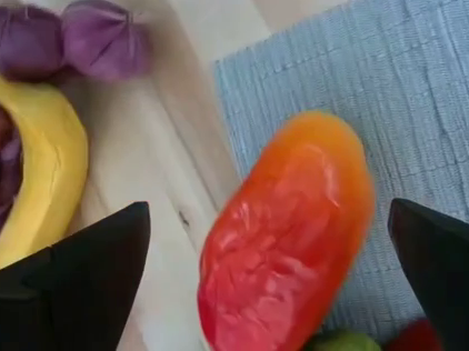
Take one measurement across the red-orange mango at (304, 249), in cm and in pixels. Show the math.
True size ≈ 5.9 cm
Endpoints: (224, 207), (348, 272)
Apparent size = √((348 - 224)² + (272 - 207)²) = 140 px
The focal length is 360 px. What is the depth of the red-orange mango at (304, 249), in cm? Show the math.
Distance = focal length · true size / apparent size = 360 · 5.9 / 140 = 15.2 cm
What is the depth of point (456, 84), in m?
0.156
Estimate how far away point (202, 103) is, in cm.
21.2
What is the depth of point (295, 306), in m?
0.146
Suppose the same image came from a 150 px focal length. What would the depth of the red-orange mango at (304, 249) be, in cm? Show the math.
Distance = focal length · true size / apparent size = 150 · 5.9 / 140 = 6.3 cm
